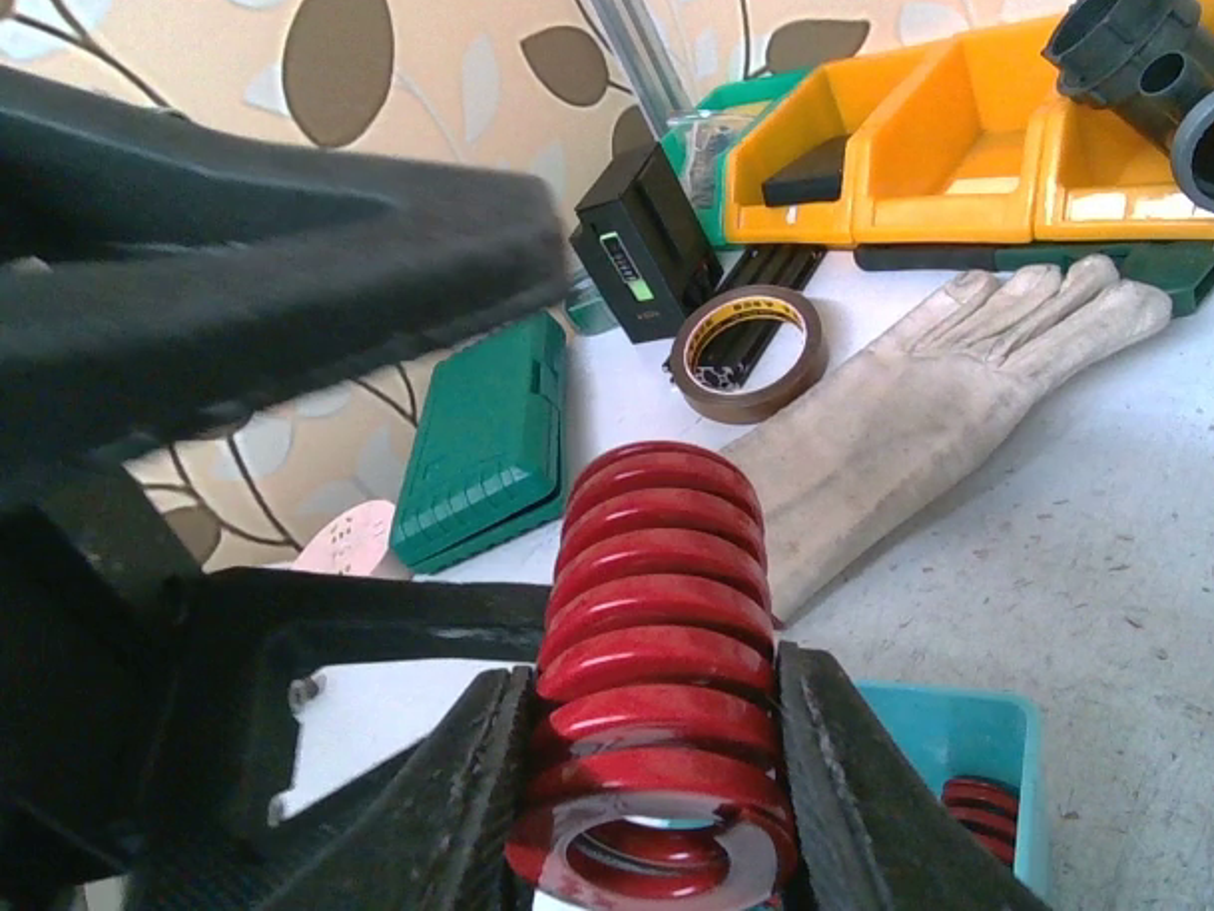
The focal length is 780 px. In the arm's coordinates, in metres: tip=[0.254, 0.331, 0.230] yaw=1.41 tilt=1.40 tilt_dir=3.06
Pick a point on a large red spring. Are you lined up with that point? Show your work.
Large red spring: at (658, 806)
Spot straight below the gripper: (639, 696)
Error right in the image ≈ 0.006 m
Error up in the image ≈ -0.019 m
Image right, in the arm's axes = (cos(yaw), sin(yaw)) = (cos(1.41), sin(1.41)) = (0.160, 0.987)
Image up, in the arm's axes = (-sin(yaw), cos(yaw)) = (-0.987, 0.160)
Move = error right × image right + error up × image up = 0.006 × (0.160, 0.987) + (-0.019) × (-0.987, 0.160) = (0.020, 0.003) m
Target = tip + move = (0.254, 0.331) + (0.020, 0.003) = (0.274, 0.334) m
Length of the move = √(0.020² + 0.003²) = 0.02022 m
Lined up (within 0.02 m)? 0.02022 ≥ 0.02, so no
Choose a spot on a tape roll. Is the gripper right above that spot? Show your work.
Tape roll: at (742, 303)
Spot straight below the gripper: (639, 696)
Error right in the image ≈ -0.016 m (as if seen from straight overhead; perspective puts the point's pixel right of the landing spot)
Error up in the image ≈ 0.408 m
Image right, in the arm's axes = (cos(yaw), sin(yaw)) = (cos(1.41), sin(1.41)) = (0.160, 0.987)
Image up, in the arm's axes = (-sin(yaw), cos(yaw)) = (-0.987, 0.160)
Move = error right × image right + error up × image up = -0.016 × (0.160, 0.987) + 0.408 × (-0.987, 0.160) = (-0.405, 0.049) m
Target = tip + move = (0.254, 0.331) + (-0.405, 0.049) = (-0.151, 0.380) m
Length of the move = √((-0.405)² + 0.049²) = 0.408 m
Lined up (within 0.02 m)? 0.408 ≥ 0.02, so no
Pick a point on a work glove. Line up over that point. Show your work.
Work glove: at (919, 407)
Spot straight below the gripper: (639, 696)
Error right in the image ≈ 0.059 m
Error up in the image ≈ 0.260 m
Image right, in the arm's axes = (cos(yaw), sin(yaw)) = (cos(1.41), sin(1.41)) = (0.160, 0.987)
Image up, in the arm's axes = (-sin(yaw), cos(yaw)) = (-0.987, 0.160)
Move = error right × image right + error up × image up = 0.059 × (0.160, 0.987) + 0.260 × (-0.987, 0.160) = (-0.247, 0.100) m
Target = tip + move = (0.254, 0.331) + (-0.247, 0.100) = (0.007, 0.431) m
Length of the move = √((-0.247)² + 0.100²) = 0.266 m
Already lined up (within 0.02 m)? 0.266 ≥ 0.02, so no
